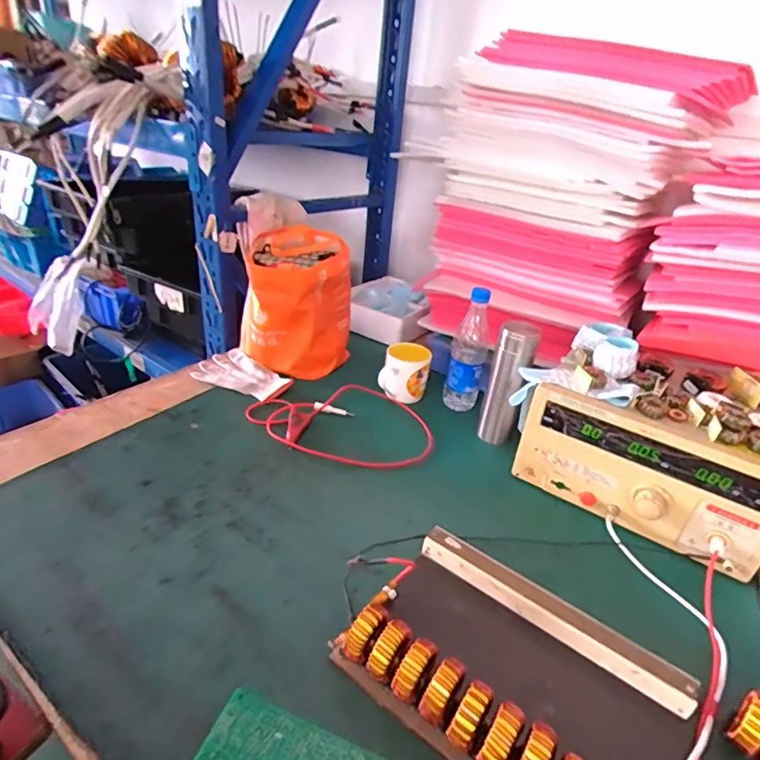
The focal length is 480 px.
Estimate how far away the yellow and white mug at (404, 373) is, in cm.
90.1
